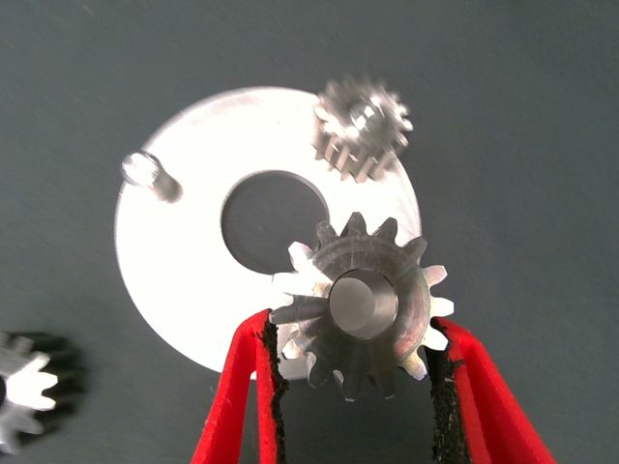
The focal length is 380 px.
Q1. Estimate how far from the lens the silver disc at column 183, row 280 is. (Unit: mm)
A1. Around 159 mm.

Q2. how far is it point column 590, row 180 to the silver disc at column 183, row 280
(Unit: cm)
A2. Around 21.6 cm.

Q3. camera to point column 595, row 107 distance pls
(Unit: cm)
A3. Around 21.5 cm.

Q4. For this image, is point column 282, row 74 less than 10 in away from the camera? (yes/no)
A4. Yes.

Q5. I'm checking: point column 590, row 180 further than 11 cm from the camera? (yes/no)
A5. Yes.

